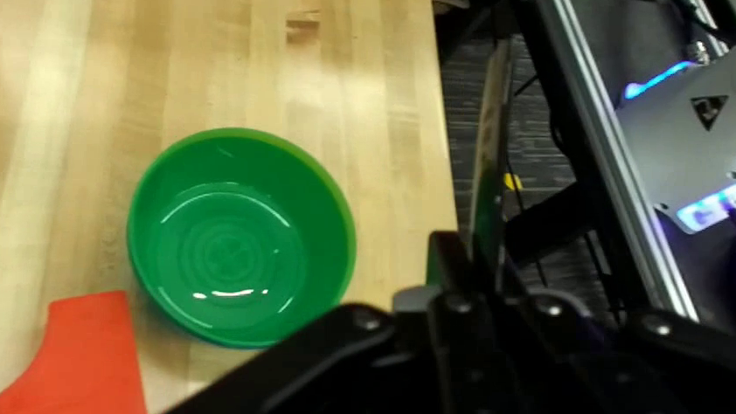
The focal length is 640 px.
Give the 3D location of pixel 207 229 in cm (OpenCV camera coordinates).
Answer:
(-9.3, 1.3, 37.0)

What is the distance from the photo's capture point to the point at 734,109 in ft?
2.036

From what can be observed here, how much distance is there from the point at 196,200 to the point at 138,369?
0.098 metres

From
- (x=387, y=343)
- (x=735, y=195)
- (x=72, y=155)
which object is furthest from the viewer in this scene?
(x=735, y=195)

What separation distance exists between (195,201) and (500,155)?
0.809ft

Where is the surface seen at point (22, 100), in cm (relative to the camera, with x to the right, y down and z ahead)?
(-20.4, -6.3, 37.4)

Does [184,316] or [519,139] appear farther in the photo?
[519,139]

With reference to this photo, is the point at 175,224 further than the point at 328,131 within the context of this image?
No

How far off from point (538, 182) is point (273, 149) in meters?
1.804

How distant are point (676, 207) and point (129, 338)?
24.10 inches

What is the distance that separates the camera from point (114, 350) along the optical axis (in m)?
0.307

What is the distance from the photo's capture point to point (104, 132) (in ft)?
1.270

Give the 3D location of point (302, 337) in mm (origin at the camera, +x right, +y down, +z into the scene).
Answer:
(-12, 23, 113)

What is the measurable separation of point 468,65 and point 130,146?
6.434ft

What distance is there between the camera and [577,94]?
0.737 m

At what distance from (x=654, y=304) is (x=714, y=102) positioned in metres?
0.207

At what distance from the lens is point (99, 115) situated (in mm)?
390

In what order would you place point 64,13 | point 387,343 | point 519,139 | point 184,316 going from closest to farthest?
point 387,343, point 184,316, point 64,13, point 519,139

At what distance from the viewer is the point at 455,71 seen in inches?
86.43

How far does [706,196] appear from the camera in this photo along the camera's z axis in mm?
688

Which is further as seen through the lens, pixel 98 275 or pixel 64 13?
pixel 64 13

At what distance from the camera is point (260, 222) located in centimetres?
38.5

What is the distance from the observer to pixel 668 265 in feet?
2.139
